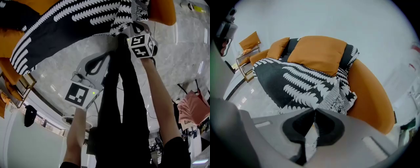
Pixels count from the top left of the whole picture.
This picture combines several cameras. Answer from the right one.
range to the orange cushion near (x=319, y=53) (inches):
14.1
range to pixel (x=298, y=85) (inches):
10.8
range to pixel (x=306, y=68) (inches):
15.6
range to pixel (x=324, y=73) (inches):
14.6
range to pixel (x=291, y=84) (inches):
10.9
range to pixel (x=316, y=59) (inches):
14.2
